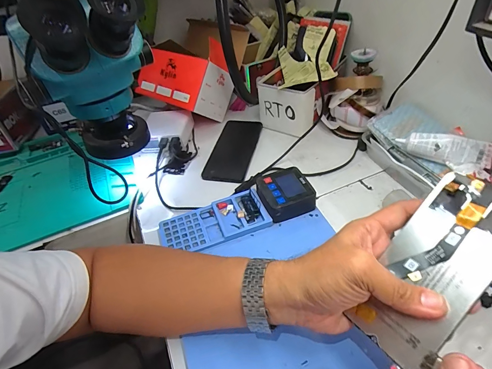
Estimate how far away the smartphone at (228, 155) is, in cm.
55.5
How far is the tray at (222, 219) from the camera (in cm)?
42.8
